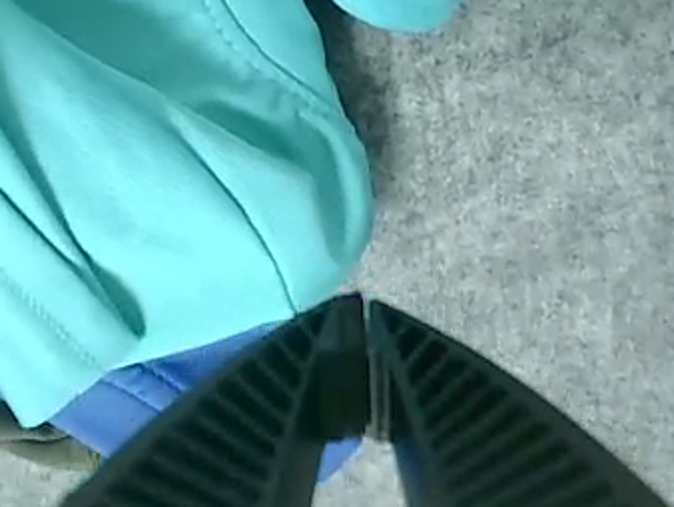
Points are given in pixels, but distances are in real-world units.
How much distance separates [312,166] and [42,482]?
147 mm

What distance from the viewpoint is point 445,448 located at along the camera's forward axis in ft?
0.324

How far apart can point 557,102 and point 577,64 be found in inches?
0.43

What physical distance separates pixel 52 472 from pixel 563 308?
6.37 inches

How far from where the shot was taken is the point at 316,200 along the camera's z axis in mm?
203

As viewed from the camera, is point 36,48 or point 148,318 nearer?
point 36,48

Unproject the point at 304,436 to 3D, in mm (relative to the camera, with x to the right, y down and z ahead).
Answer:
(-4, 21, 109)

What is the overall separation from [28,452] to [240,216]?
11.5cm

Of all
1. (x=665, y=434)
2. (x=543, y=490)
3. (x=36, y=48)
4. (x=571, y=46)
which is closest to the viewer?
(x=543, y=490)

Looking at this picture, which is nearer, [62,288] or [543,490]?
[543,490]

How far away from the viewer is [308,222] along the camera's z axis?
0.664 ft

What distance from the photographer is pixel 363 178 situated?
0.710 feet

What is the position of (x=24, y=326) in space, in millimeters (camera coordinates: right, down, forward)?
(-64, 15, 196)

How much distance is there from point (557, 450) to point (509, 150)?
0.144 m

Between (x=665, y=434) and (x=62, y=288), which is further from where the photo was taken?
(x=665, y=434)

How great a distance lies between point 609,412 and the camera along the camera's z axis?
246mm

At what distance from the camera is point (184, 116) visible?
189mm

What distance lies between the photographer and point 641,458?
248 millimetres

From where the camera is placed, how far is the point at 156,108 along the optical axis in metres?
0.186

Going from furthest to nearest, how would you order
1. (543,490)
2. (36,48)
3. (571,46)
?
(571,46), (36,48), (543,490)

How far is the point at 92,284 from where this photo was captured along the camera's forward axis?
0.199 metres

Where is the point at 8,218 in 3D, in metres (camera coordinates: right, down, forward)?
(-0.063, -0.007, 0.180)
